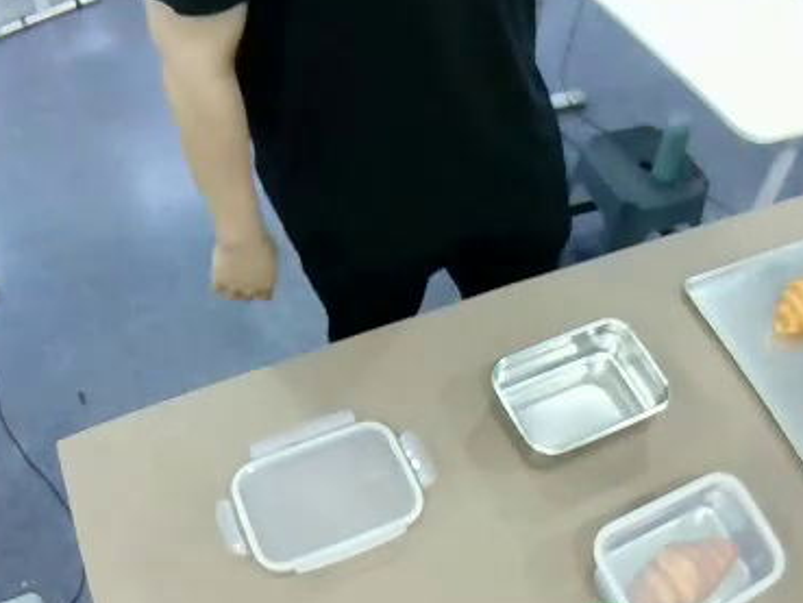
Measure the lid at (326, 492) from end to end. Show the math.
True size: about 20.4 cm
Endpoints: (241, 528), (418, 454)
Size in the image = sqrt((418 - 241)^2 + (528 - 454)^2) = 192 px
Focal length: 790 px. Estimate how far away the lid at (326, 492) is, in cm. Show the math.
Distance = focal length * true size / size in the image = 790 * 20.4 / 192 = 83.9 cm
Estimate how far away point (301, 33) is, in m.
0.696
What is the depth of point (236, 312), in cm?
206.3
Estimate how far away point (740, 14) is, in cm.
132.6
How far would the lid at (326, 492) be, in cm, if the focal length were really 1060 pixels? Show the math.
Distance = focal length * true size / size in the image = 1060 * 20.4 / 192 = 112.6 cm
